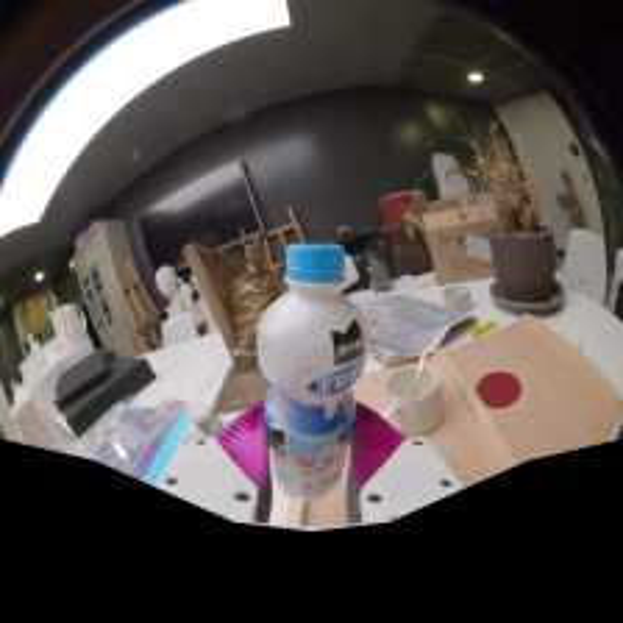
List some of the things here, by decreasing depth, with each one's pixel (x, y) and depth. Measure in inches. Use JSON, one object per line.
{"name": "black television", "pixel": [209, 209], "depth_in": 89.3}
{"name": "cardboard box", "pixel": [446, 229], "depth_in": 28.8}
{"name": "white mug", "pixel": [421, 413], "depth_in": 11.1}

